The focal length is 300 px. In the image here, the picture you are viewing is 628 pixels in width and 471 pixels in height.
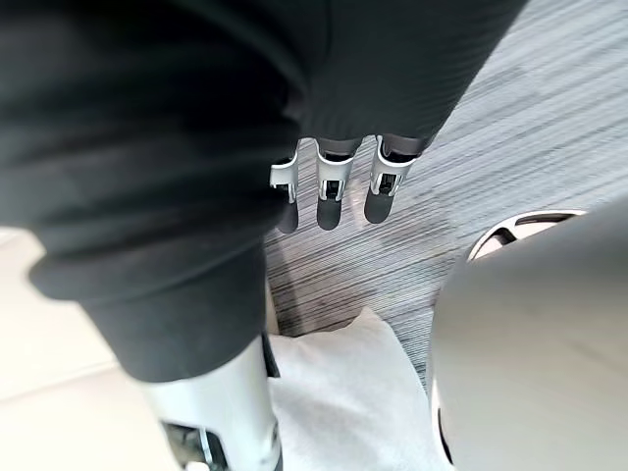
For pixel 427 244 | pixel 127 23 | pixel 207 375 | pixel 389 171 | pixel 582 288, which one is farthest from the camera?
pixel 427 244

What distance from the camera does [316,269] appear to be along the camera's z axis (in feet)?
2.02

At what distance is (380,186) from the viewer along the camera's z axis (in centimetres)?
15.4

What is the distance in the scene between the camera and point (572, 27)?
1.723 ft

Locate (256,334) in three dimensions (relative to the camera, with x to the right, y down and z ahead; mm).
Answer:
(-13, 22, 75)

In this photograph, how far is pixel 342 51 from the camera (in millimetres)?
60

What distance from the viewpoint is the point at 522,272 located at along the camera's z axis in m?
0.09

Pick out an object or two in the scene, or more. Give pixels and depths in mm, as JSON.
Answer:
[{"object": "white cushion", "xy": [342, 393], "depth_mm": 379}]

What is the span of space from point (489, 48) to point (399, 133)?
0.03m

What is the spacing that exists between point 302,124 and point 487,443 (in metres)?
0.12

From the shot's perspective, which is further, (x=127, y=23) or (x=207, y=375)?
(x=207, y=375)

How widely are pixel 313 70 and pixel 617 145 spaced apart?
665 mm

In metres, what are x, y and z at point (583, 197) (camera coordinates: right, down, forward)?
(0.451, -0.082, 0.479)

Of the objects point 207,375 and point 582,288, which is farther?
point 582,288

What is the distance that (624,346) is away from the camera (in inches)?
3.09

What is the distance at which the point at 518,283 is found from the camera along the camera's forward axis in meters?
0.09

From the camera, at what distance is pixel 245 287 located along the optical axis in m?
0.07

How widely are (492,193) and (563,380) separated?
52.2 centimetres
